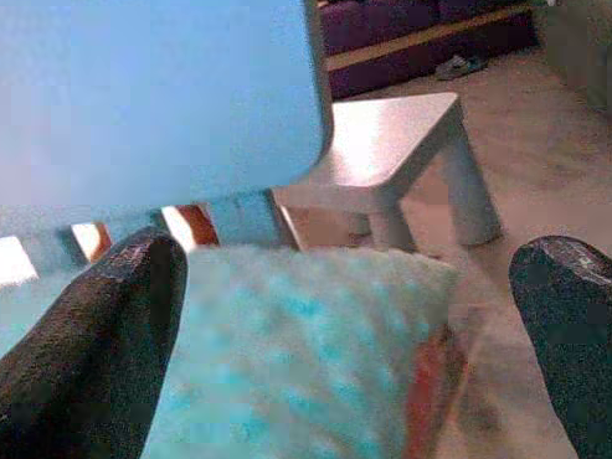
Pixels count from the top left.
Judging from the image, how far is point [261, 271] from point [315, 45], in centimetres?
~13.2cm
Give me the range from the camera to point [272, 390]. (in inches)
~6.8in
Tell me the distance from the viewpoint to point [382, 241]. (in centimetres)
~74.8cm
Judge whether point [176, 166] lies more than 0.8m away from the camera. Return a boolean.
false
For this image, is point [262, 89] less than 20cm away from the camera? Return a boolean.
false
